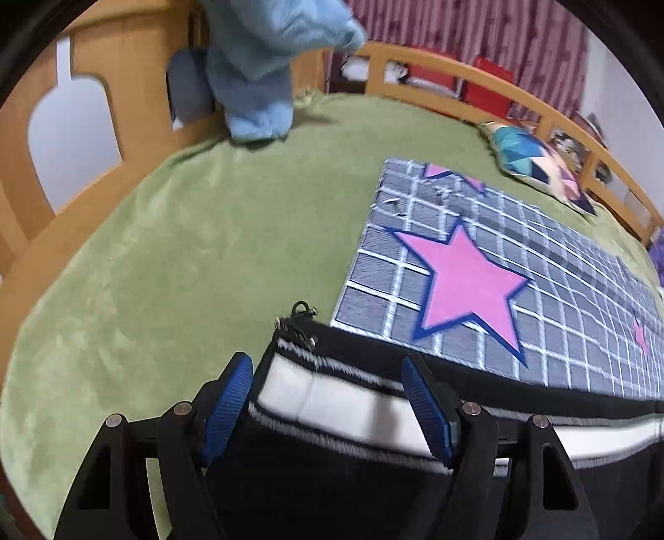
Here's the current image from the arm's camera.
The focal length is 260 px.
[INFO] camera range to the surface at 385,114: 65.9 cm
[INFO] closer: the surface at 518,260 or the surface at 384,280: The surface at 384,280
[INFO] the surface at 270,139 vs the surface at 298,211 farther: The surface at 270,139
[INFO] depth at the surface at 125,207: 26.7 cm
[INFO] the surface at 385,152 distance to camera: 44.5 cm
